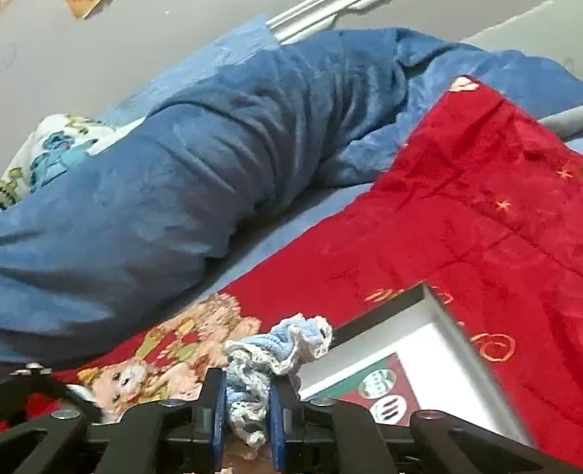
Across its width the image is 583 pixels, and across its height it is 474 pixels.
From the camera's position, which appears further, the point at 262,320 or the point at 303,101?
the point at 303,101

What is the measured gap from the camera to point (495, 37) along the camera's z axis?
114.1cm

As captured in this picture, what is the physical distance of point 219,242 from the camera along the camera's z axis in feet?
2.714

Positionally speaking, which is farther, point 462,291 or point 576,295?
point 462,291

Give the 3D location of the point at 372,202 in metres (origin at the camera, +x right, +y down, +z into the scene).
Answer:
(0.119, -0.050, 0.708)

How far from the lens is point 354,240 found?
0.637 meters

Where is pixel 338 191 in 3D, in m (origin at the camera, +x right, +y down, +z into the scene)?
(0.085, -0.082, 0.884)

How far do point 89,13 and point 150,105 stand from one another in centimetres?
33.8

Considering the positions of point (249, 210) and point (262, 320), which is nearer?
point (262, 320)

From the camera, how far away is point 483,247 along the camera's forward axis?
1.495 ft

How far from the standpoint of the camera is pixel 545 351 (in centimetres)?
31.0

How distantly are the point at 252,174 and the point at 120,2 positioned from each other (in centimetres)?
76.4

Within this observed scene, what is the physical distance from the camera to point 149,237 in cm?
73.6

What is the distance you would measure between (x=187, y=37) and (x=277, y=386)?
126.1 centimetres

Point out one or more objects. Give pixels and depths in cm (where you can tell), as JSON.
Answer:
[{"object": "black shallow box", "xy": [459, 346]}, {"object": "blue-and-white knitted scrunchie", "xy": [276, 350], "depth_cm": 13.0}]

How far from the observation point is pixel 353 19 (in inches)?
45.74

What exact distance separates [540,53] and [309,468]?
1.367 meters

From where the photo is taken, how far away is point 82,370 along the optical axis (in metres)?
0.685
